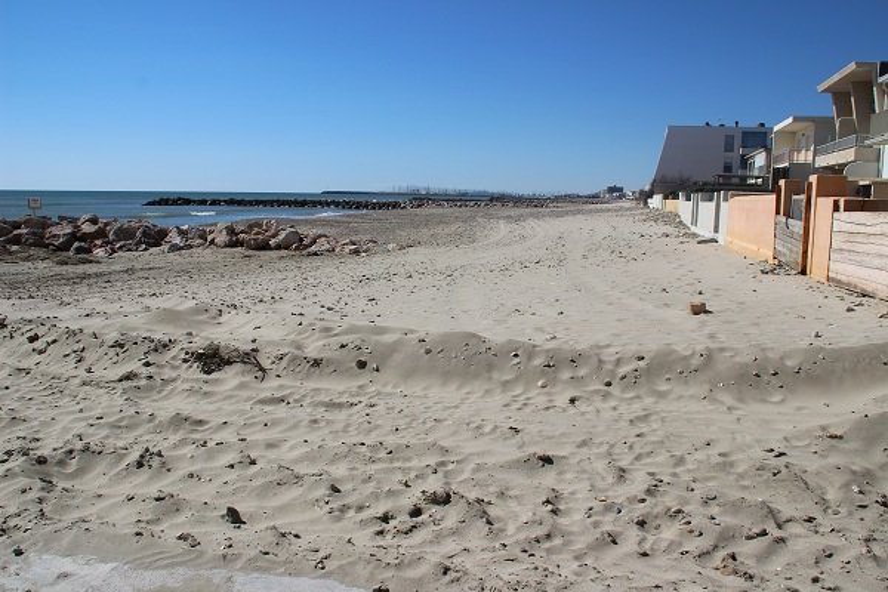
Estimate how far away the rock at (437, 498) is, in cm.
430.9
